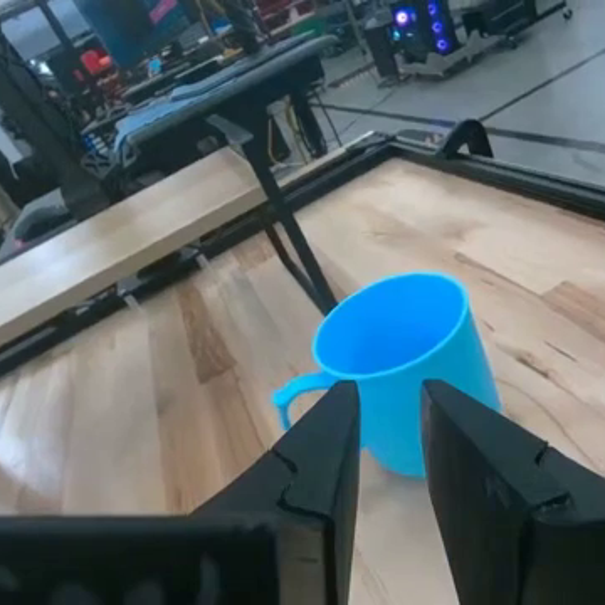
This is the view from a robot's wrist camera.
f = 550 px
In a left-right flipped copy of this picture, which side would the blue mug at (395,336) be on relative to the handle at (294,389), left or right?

Left.

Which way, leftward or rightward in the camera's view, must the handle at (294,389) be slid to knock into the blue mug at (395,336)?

Rightward.

